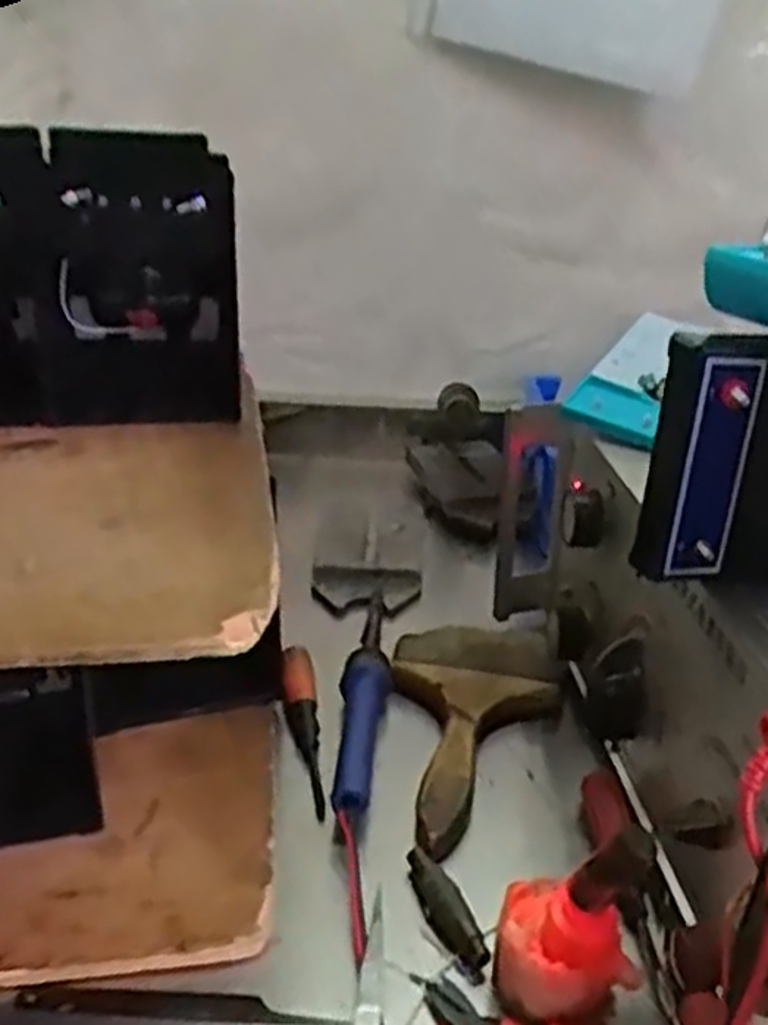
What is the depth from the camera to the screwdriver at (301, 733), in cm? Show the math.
Opposite edges: (302, 646), (319, 822)
Real span parallel to the image plane ≈ 9.4 cm
Span in pixels = √((319 - 302)² + (822 - 646)²) = 177 px
Focal length ≈ 1020 px
Distance from the camera = focal length · real span / span in pixels = 1020 · 9.4 / 177 = 54.2 cm
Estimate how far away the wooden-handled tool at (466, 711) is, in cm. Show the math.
Opposite edges: (442, 627), (442, 863)
Real span parallel to the image plane ≈ 12.8 cm
Span in pixels = 863 - 627 = 236 px
Distance from the camera = focal length · real span / span in pixels = 1020 · 12.8 / 236 = 55.3 cm
